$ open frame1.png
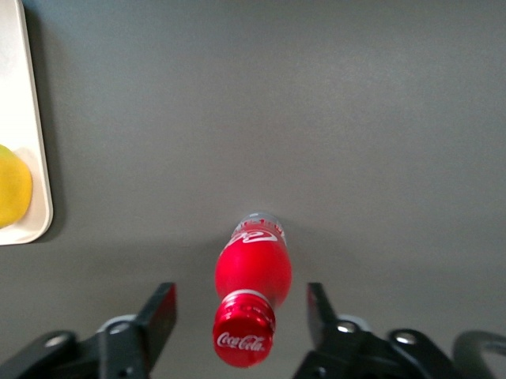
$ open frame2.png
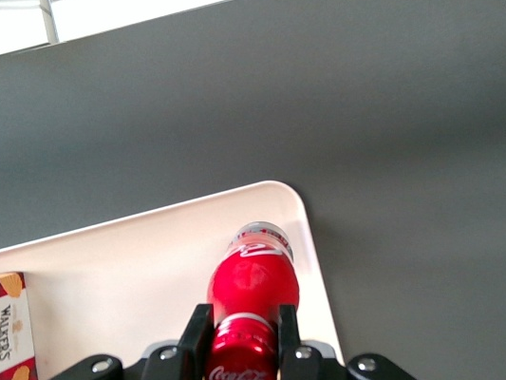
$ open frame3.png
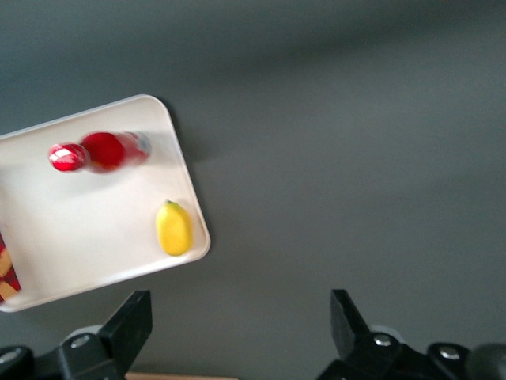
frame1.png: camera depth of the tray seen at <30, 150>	0.304 m.
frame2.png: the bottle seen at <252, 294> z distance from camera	0.153 m.
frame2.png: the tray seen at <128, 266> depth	0.378 m.
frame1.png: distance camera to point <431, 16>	0.285 m.
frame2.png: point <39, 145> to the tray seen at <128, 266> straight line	0.159 m.
